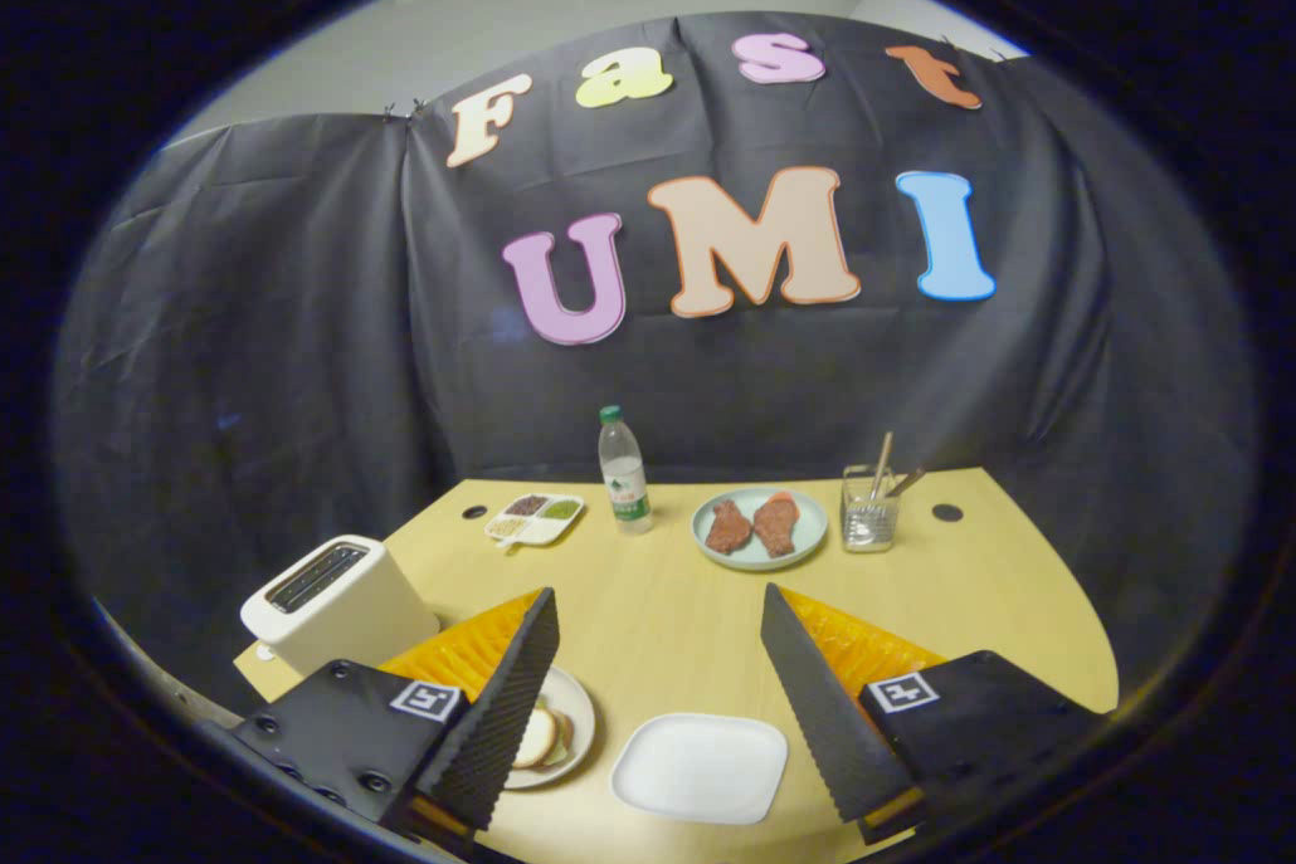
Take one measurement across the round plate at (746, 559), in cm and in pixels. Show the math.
Physical span ≈ 20.1 cm
Edges: (692, 528), (826, 528)
Span in pixels = 826 − 692 = 134 px
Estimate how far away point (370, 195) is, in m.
0.655
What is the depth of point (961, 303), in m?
0.555
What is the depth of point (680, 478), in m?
0.871
